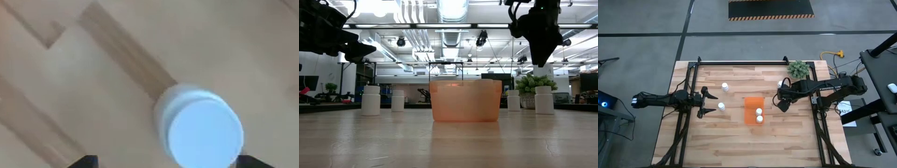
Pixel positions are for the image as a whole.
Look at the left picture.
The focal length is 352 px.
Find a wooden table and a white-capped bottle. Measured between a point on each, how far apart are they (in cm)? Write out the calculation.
Wooden table: pixel (15, 127), depth ≈ 23.1 cm
White-capped bottle: pixel (200, 130), depth ≈ 16.0 cm
Gap across the image ≈ 11.0 cm
Depth gap = 23.1 − 16.0 = 7.1 cm
Distance = √(gap across the image² + depth gap²) = √(11.0² + 7.1²) = 13.1 cm
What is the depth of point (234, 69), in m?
0.23
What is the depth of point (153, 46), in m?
0.22
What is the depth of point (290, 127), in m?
0.23
